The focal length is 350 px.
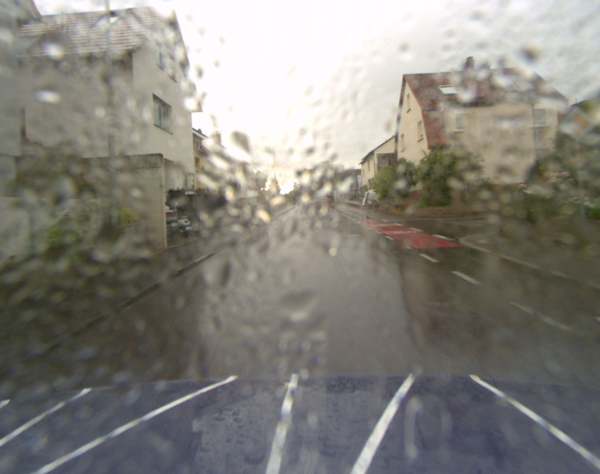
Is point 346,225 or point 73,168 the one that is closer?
point 73,168

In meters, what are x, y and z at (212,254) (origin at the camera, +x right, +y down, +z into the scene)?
(-2.63, 0.48, 10.55)

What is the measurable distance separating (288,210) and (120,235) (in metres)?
34.3

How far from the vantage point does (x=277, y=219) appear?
28004 millimetres

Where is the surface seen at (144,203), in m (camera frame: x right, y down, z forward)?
(-4.57, -1.01, 10.11)

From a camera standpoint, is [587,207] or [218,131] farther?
[218,131]

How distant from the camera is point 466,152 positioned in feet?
63.8

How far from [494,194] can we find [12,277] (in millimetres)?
21420

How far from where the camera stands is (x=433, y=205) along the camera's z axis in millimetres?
20351

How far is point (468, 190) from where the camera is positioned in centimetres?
2011

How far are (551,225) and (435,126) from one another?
1633 cm

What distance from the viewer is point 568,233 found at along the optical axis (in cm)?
815

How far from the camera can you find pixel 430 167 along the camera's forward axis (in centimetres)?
1992

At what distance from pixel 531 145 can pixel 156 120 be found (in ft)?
75.6

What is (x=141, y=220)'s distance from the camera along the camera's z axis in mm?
10188

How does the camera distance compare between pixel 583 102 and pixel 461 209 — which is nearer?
pixel 461 209

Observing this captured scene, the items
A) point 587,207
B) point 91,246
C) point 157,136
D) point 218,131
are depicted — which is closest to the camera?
point 91,246

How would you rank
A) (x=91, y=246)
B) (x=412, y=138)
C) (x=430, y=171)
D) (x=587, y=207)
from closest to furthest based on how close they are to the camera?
(x=91, y=246) < (x=587, y=207) < (x=430, y=171) < (x=412, y=138)

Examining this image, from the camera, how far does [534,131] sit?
22.5m

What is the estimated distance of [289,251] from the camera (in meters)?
10.7

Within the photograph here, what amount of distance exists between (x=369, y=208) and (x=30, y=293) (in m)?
33.3

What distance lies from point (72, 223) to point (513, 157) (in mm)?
25120

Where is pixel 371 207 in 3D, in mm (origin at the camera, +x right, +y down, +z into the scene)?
(7536, -3162, 36435)
